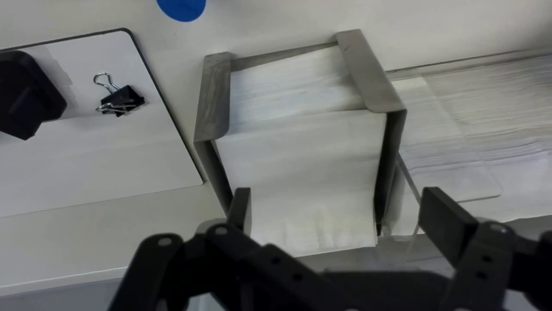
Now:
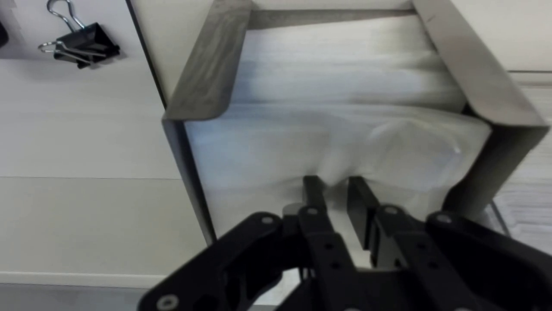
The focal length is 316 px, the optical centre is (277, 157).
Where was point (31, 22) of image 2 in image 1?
[82, 92]
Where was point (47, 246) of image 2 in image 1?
[109, 251]
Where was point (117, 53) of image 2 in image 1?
[143, 102]
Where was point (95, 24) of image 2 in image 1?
[127, 86]
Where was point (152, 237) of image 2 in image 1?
[185, 231]
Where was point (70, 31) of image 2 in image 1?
[110, 93]
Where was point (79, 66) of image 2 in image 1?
[117, 115]
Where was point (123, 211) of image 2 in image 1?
[159, 217]
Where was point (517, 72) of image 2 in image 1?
[423, 66]
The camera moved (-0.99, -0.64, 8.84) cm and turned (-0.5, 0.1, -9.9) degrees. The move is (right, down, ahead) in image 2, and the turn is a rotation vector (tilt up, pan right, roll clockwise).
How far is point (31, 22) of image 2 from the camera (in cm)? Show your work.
Match in image 1: (82, 92)
Lens distortion: small
Corrected for the turn = (82, 92) rotated by (0.5, -0.1, 9.9) degrees = (95, 56)
Parallax in x = 95 - 31 = 64 px
Pixels from centre = 95 - 277 = -182 px
Depth = (focal length × move right - pixels from centre × move ahead) / parallax = (316 × (-0.99) - (-182) × 8.84) / 64 = (-312.84 - (-1608.88)) / 64 = 1296.04 / 64 = 20.3 cm
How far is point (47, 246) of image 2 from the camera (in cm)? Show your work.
Match in image 1: (109, 251)
Lens distortion: small
Corrected for the turn = (109, 251) rotated by (0.5, -0.1, 9.9) degrees = (95, 218)
Parallax in x = 95 - 47 = 48 px
Pixels from centre = 95 - 277 = -182 px
Depth = (focal length × move right - pixels from centre × move ahead) / parallax = (316 × (-0.99) - (-182) × 8.84) / 48 = (-312.84 - (-1608.88)) / 48 = 1296.04 / 48 = 27.0 cm
